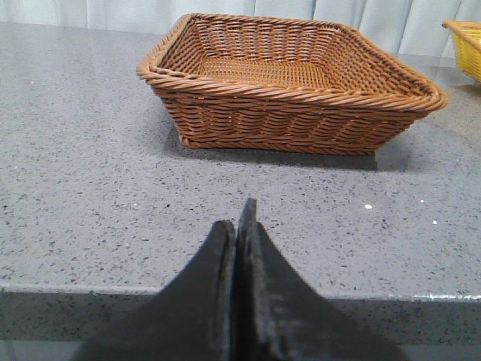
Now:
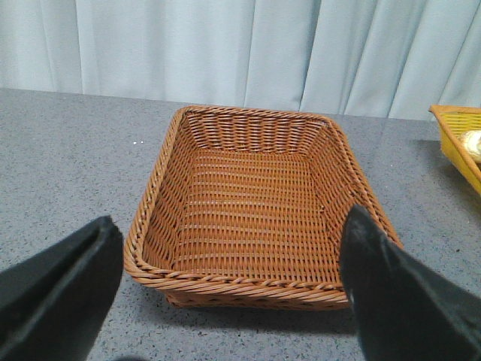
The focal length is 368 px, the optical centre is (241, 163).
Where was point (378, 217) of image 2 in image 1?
[402, 68]
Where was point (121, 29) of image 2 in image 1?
out of view
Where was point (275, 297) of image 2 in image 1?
[301, 98]
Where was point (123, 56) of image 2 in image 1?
out of view
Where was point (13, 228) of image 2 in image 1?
[18, 97]
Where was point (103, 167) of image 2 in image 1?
[110, 67]
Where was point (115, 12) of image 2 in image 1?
out of view
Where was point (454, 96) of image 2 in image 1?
hidden
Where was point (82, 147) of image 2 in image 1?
[88, 56]
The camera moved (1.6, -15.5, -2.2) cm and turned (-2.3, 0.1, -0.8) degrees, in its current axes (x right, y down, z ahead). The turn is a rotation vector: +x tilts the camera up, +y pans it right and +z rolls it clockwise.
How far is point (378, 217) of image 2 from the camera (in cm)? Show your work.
Match in image 1: (402, 68)
Lens distortion: small
With the camera's turn undone = (402, 68) rotated by (2.3, -0.1, 0.8) degrees = (404, 54)
Shift in y = 54 - 217 = -163 px
Pixels from centre = 54 - 163 = -109 px
Depth = (focal length × move down - pixels from centre × move ahead) / shift = (368 × (-15.5) - (-109) × (-2.2)) / (-163) = (-5704 - 239.8) / (-163) = -5943.8 / (-163) = 36.5 cm
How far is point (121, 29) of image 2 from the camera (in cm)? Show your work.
Match in image 1: out of view, so can't triangulate
Estimated depth ≈ 65.8 cm
